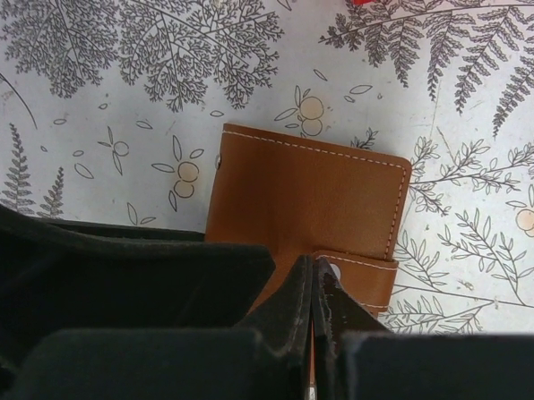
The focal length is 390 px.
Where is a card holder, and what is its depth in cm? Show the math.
Location: (307, 194)
Edge pixels: (210, 209), (395, 242)
Span in pixels = √((395 - 210)² + (242 - 209)²) = 188 px
Actual span ≈ 7.8 cm
Distance = focal length · actual span / span in pixels = 390 · 7.8 / 188 = 16.2 cm
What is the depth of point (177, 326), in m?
0.114
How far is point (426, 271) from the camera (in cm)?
17.4
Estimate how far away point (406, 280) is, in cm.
17.6
